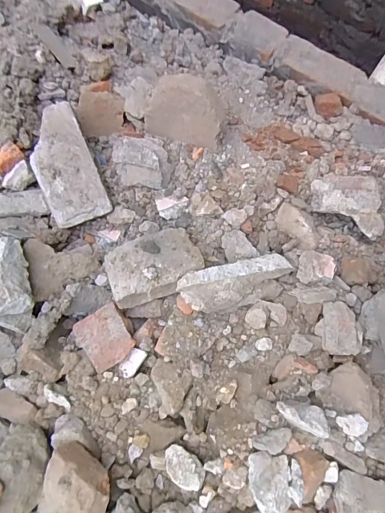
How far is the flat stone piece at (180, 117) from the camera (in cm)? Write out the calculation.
Edge pixels: (151, 97), (224, 121)
True size ≈ 14.6 cm
Apparent size = √((224 − 151)² + (121 − 97)²) = 77 px
Focal length ≈ 360 px
Depth = focal length × true size ÷ apparent size = 360 × 14.6 ÷ 77 = 68.3 cm
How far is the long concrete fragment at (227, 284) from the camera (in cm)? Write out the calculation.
Edge pixels: (179, 295), (292, 270)
True size ≈ 20.1 cm
Apparent size = √((292 − 179)² + (295 − 270)²) = 116 px
Depth = focal length × true size ÷ apparent size = 360 × 20.1 ÷ 116 = 62.4 cm
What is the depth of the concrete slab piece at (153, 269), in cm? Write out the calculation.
Edge pixels: (108, 282), (200, 251)
True size ≈ 17.3 cm
Apparent size = √((200 − 108)² + (282 − 251)²) = 97 px
Depth = focal length × true size ÷ apparent size = 360 × 17.3 ÷ 97 = 64.2 cm
